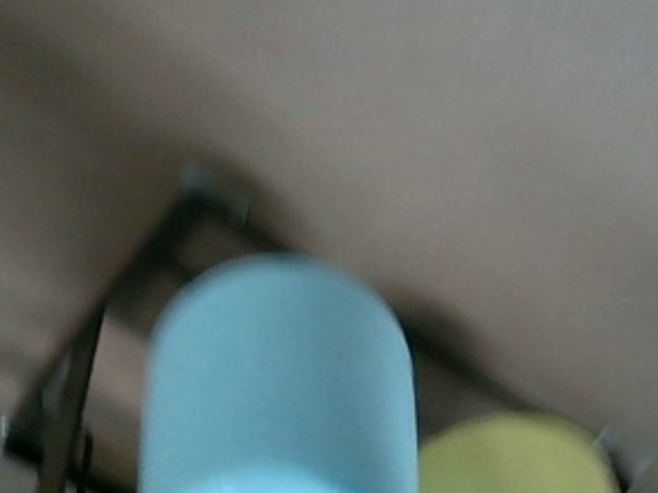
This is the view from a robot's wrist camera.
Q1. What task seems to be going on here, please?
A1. Handling cup-like objects by a dark rack

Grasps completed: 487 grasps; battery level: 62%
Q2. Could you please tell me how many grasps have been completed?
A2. 487 grasps

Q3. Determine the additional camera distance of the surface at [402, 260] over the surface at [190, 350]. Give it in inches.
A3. 4.3

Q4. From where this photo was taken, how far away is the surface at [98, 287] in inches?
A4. 12.6

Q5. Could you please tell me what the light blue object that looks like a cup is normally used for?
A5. A cup is normally used for holding drinks.

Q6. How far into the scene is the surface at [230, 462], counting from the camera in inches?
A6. 7.0

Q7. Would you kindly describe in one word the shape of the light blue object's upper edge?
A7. Curved

